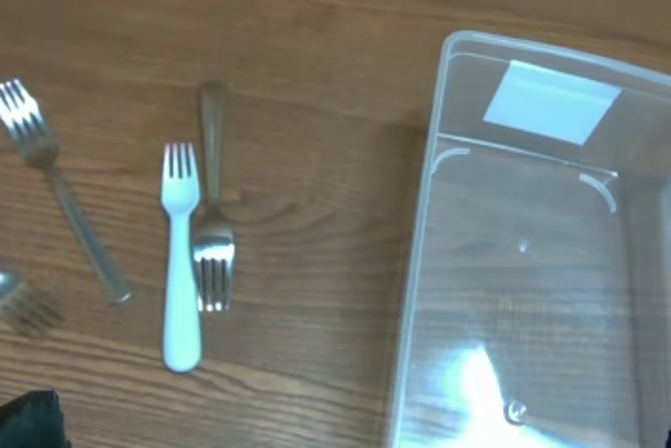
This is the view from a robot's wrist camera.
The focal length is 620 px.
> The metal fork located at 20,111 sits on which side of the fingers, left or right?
left
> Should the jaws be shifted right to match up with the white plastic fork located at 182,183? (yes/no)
No
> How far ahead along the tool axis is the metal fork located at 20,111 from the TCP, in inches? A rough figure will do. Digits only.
14
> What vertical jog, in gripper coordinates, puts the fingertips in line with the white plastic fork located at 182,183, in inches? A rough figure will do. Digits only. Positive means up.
-4
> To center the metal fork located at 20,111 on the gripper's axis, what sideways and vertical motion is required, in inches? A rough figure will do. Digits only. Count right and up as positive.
(-10, -2)
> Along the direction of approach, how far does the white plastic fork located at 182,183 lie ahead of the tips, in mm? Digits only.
320
